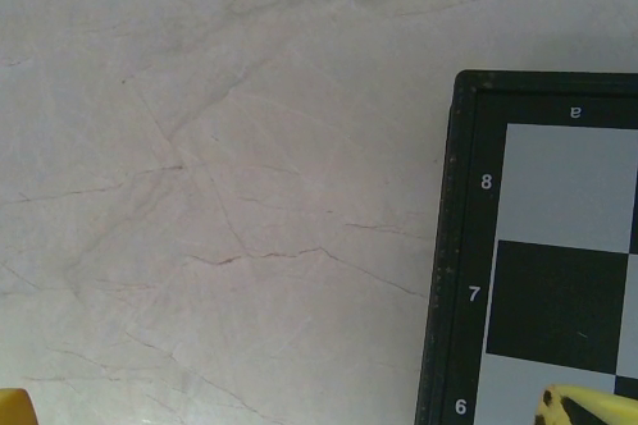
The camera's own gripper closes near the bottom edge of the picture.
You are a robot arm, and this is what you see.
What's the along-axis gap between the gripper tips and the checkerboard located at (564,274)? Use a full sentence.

The fingertips would draw level with the checkerboard located at (564,274) after a forward move of 3.0 inches.

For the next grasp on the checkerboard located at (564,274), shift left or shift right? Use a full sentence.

To grasp the checkerboard located at (564,274), the jaws have to slide right.

